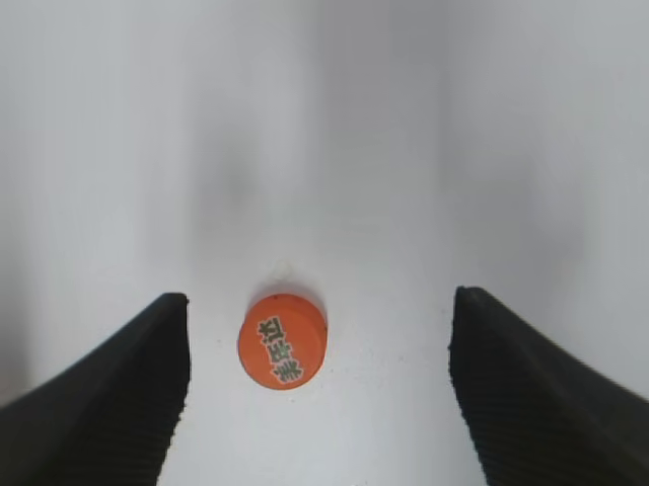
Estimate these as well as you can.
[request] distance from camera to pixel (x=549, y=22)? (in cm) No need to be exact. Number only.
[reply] 15
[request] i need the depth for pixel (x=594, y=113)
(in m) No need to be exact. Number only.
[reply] 0.15
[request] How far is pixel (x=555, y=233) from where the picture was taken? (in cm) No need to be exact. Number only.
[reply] 16
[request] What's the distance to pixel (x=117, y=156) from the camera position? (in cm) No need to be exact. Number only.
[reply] 16
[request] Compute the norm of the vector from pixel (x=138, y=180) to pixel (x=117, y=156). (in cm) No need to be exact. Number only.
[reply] 1
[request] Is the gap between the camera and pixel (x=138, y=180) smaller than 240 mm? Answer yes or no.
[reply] yes
